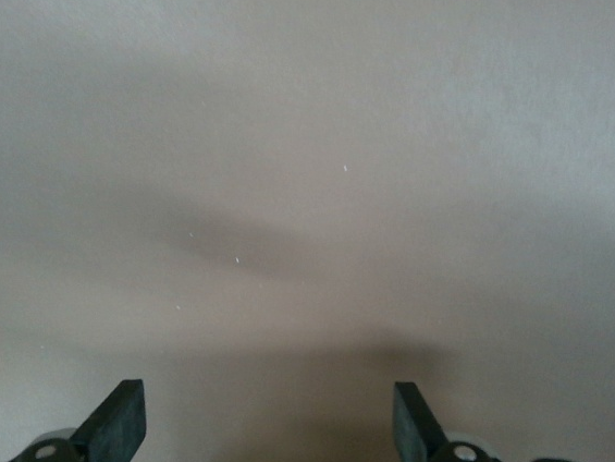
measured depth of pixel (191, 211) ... 28 cm
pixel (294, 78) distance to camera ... 26 cm
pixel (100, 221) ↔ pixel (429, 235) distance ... 22 cm
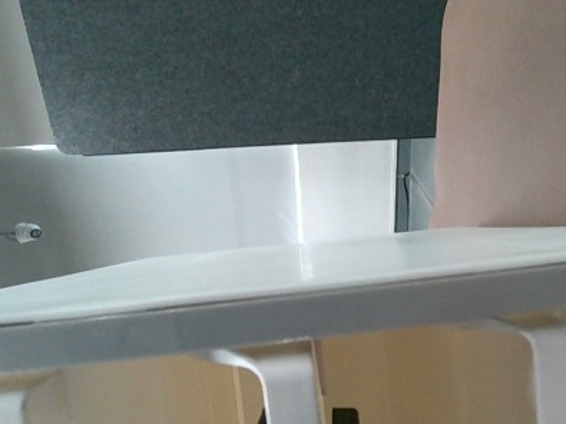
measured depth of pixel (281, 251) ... 34 cm
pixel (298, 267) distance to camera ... 19 cm
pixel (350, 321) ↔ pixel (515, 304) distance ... 4 cm
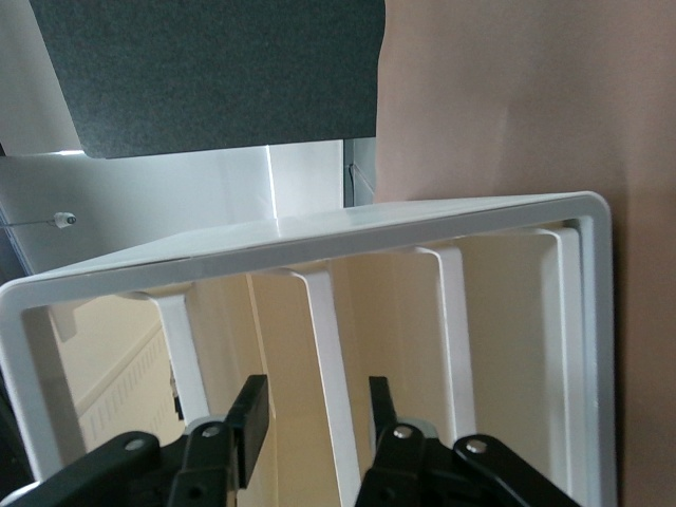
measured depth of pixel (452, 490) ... 10 cm
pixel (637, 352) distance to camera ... 21 cm
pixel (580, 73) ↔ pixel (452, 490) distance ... 23 cm
